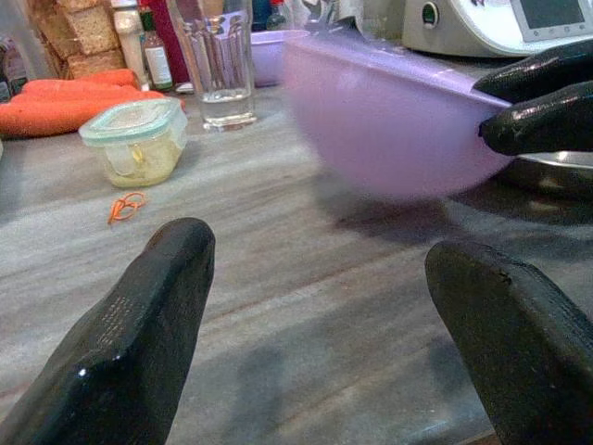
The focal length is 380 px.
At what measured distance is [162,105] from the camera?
1.048 ft

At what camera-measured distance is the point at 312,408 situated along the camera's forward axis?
0.133 m

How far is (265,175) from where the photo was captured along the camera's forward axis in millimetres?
295

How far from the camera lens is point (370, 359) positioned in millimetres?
147

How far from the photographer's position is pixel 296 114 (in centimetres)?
18.7

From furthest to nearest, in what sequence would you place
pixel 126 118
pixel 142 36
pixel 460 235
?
1. pixel 142 36
2. pixel 126 118
3. pixel 460 235

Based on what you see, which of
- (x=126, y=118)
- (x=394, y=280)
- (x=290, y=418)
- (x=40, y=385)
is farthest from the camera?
(x=126, y=118)

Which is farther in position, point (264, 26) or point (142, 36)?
point (264, 26)

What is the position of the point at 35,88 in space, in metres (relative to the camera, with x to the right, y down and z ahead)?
(-0.343, -0.174, 0.482)

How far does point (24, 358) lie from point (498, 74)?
0.235 meters

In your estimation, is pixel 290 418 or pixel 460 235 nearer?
pixel 290 418

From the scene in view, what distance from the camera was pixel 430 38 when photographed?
62.1 centimetres

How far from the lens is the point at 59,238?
0.241m

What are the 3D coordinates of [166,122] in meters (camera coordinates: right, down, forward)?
(-0.101, -0.076, 0.284)

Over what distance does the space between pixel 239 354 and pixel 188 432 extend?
0.111 feet

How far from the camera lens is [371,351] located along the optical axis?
150mm

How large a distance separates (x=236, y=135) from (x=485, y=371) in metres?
0.346

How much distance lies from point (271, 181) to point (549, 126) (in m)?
0.189

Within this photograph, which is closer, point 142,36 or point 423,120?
point 423,120

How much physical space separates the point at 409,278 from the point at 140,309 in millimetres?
146

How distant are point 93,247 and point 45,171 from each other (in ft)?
0.548

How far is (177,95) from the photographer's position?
55.1cm

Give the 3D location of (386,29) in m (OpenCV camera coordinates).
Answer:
(0.170, -0.378, 0.728)
